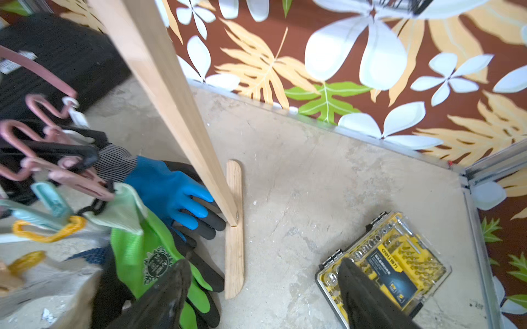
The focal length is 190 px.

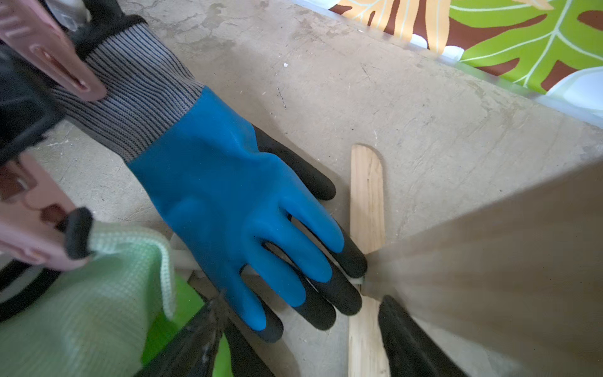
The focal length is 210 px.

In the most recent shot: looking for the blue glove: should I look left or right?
left
